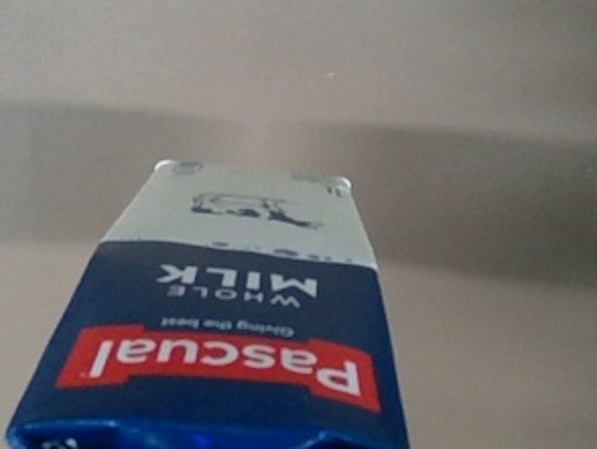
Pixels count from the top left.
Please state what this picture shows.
The picture shows a blue and white carton of Pascual whole milk, seen upside down against a plain beige-grey surface.

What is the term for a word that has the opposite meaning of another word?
A word with the opposite meaning of another word is called an antonym.

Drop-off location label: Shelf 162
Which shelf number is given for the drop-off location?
The drop-off location is shelf 162.

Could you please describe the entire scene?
A Pascual whole milk carton with a dark blue section, a pale section and a red brand label appears upside down in the view. The surface around it is plain and beige-grey, with broad, soft shadows across it. No other distinct objects are visible.

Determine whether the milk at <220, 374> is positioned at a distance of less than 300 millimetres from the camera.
Yes

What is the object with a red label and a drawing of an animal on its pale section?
A carton of whole milk

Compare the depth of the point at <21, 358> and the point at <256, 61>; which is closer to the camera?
The point at <256, 61>

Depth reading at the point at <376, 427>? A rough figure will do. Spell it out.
One hundred twenty-three millimetres

